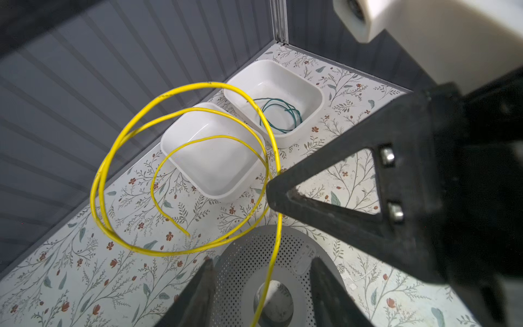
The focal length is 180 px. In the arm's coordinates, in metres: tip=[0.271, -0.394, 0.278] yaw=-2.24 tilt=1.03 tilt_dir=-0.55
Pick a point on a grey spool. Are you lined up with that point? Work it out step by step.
Grey spool: pixel (242, 265)
Spot straight below the gripper: (287, 279)
Gap right in the picture ≈ -0.068 m
Gap up in the picture ≈ 0.019 m
Picture right, in the arm's axes = (cos(yaw), sin(yaw)) = (cos(-2.24), sin(-2.24)) = (-0.620, -0.784)
Picture up, in the arm's axes = (-sin(yaw), cos(yaw)) = (0.784, -0.620)
Move = gap right × picture right + gap up × picture up = -0.068 × (-0.620, -0.784) + 0.019 × (0.784, -0.620) = (0.057, 0.042) m
Target = tip + move = (0.271, -0.394) + (0.057, 0.042) = (0.328, -0.352) m
Distance to move = √(0.057² + 0.042²) = 0.071 m
Lined up (within 0.02 m)? 0.071 ≥ 0.02, so no
